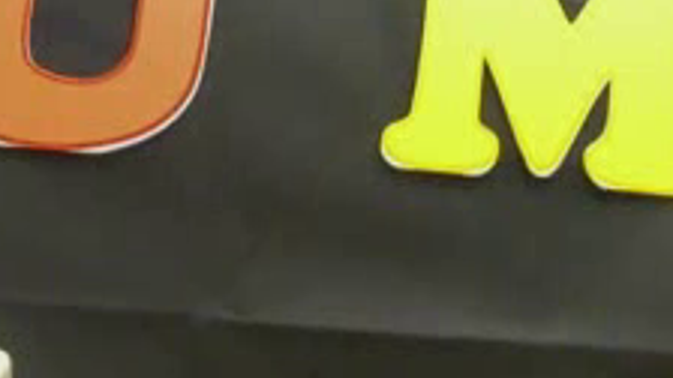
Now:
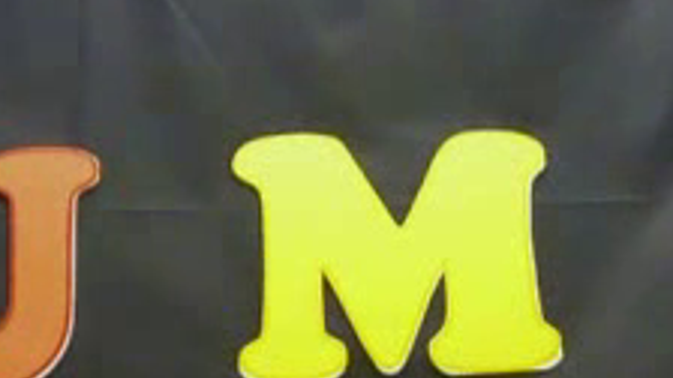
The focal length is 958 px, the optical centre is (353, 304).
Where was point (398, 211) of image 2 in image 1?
[570, 7]
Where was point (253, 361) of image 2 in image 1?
[397, 142]
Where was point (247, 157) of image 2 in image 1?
out of view
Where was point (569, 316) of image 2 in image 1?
out of view
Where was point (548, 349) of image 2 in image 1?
out of view
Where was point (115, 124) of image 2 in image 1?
out of view
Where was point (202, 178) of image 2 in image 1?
out of view
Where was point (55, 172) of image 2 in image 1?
out of view
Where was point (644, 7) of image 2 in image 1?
out of view
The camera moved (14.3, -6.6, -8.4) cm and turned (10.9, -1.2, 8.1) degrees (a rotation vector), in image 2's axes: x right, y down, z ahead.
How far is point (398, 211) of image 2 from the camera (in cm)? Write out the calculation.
Same point in image 1: (570, 7)
Lens distortion: too large to triangulate
Depth by eye ~ 96.7 cm
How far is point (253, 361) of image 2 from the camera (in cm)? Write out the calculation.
Same point in image 1: (397, 142)
Lens distortion: too large to triangulate
Depth by eye ~ 93.5 cm
